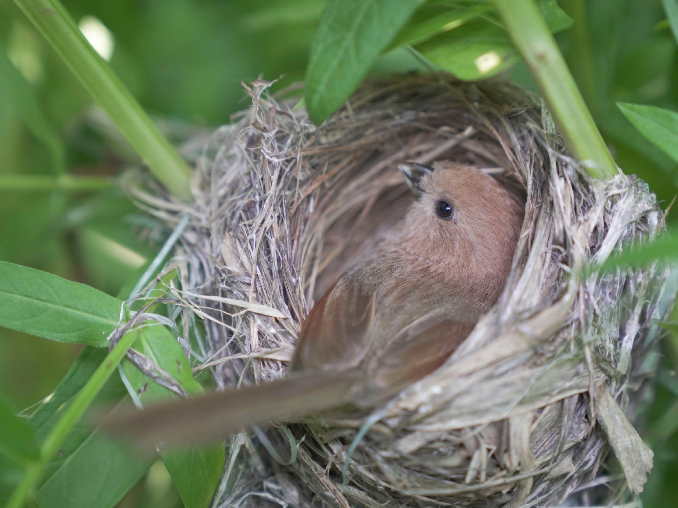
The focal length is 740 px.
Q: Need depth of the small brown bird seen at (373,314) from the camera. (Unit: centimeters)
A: 14.9 centimeters
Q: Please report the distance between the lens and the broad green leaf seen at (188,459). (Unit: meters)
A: 0.121 meters
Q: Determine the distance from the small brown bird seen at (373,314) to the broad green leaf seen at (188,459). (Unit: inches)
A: 1.9 inches
